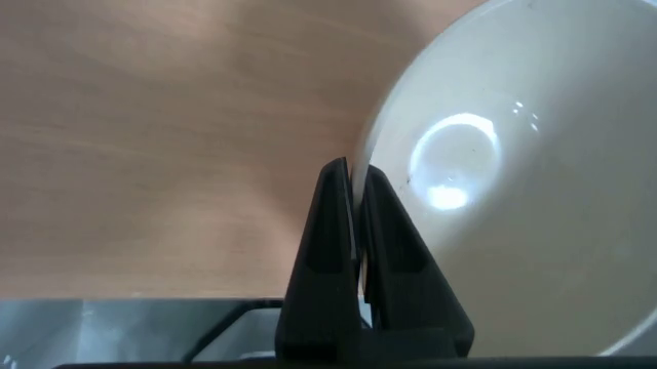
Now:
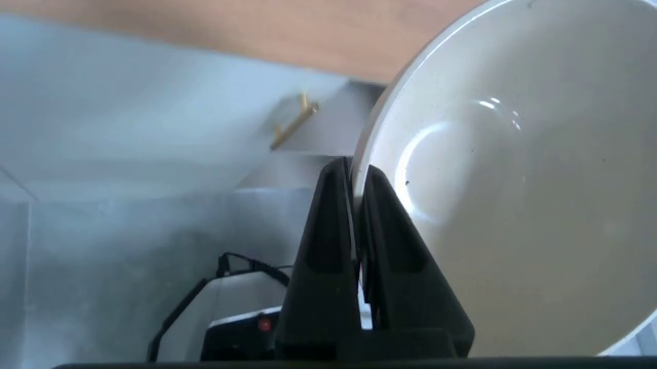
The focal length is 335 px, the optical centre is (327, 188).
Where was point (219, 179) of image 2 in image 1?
hidden
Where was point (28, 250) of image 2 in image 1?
hidden
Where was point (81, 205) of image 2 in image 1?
hidden
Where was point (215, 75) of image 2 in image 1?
hidden
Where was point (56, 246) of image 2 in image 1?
hidden
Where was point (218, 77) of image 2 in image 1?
hidden
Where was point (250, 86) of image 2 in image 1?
hidden
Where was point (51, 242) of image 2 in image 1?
hidden
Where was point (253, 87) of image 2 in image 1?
hidden
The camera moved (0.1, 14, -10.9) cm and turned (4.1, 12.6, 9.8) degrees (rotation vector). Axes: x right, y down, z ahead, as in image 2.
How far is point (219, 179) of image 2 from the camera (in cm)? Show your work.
Same point in image 1: hidden, so can't triangulate
Estimated depth ≈ 77.0 cm
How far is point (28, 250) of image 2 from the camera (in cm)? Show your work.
Same point in image 1: hidden, so can't triangulate
Estimated depth ≈ 74.8 cm
